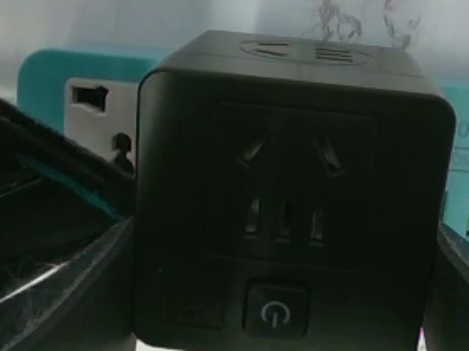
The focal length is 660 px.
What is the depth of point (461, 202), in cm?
18.6
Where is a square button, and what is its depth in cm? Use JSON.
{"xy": [276, 308], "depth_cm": 12.8}
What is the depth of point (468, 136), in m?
0.182
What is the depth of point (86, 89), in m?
0.184
